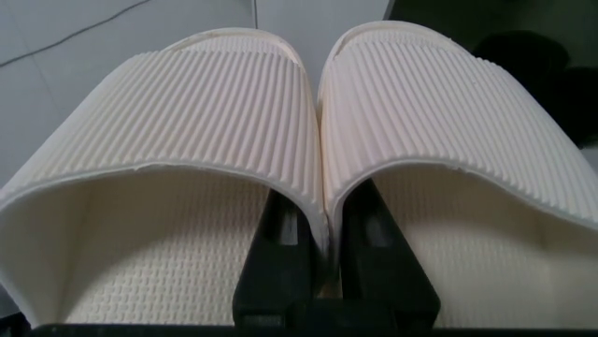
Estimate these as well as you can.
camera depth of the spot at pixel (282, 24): 0.691 metres
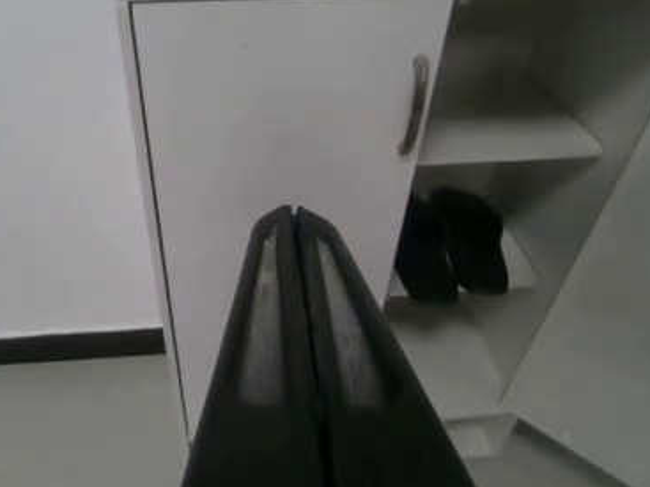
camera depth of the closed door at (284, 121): 0.426 metres
